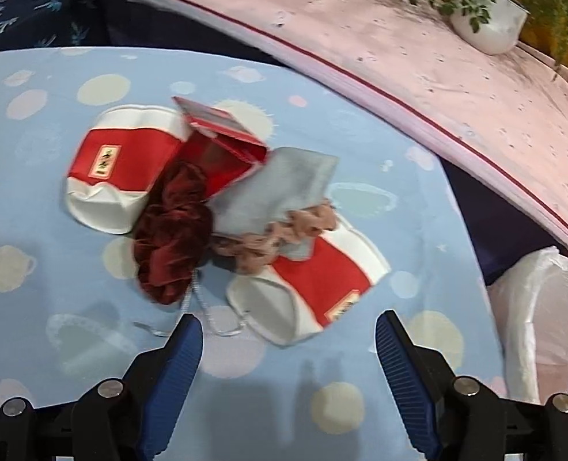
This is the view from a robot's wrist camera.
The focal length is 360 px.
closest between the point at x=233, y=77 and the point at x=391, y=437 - The point at x=391, y=437
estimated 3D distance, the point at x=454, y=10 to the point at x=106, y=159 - 0.681 m
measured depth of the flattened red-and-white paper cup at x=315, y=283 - 0.204 m
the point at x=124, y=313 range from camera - 0.192 m
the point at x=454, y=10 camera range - 0.543 m
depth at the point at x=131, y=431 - 0.064 m
